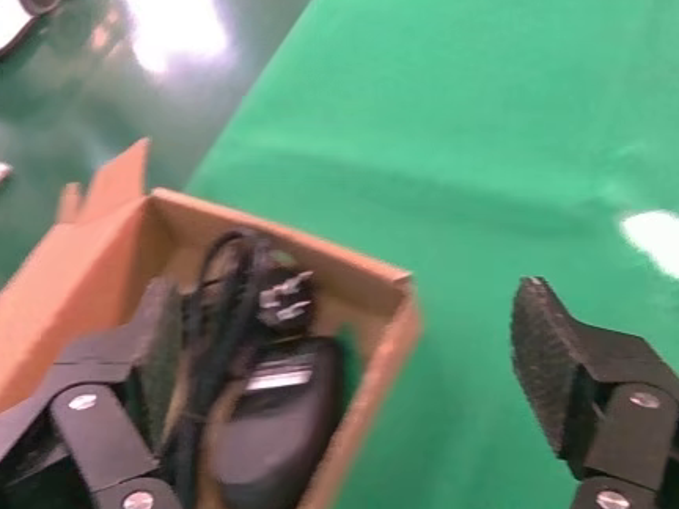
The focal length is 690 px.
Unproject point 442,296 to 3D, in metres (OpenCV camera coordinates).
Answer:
(0.056, 0.023, 0.382)

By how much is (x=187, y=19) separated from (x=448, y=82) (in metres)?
1.555

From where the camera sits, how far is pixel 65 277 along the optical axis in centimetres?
38.7

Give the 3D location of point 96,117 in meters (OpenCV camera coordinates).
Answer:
(-0.617, -0.348, 1.718)

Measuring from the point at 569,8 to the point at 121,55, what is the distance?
1586mm

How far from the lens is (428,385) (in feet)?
1.170

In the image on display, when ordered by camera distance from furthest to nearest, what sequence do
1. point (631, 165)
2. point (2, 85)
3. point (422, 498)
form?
1. point (2, 85)
2. point (631, 165)
3. point (422, 498)

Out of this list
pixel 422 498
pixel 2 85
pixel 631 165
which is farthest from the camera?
pixel 2 85

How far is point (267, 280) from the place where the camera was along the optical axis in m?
0.358

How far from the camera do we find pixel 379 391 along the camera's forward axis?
13.42 inches

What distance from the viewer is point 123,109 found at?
1.711 m

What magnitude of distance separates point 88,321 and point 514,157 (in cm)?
27.1

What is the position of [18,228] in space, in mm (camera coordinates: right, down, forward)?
(-748, -60, 1555)

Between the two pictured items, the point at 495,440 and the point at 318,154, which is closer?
the point at 495,440

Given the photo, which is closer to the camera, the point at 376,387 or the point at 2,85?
the point at 376,387

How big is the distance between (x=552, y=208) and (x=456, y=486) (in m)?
0.168

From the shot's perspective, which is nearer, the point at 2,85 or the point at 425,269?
the point at 425,269

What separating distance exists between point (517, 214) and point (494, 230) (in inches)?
0.67

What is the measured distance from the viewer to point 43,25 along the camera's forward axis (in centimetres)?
198.9

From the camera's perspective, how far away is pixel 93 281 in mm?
383

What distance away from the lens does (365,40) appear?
50.8cm

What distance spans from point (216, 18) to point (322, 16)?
140.8 centimetres

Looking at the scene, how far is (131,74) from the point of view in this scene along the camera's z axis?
1.777 m
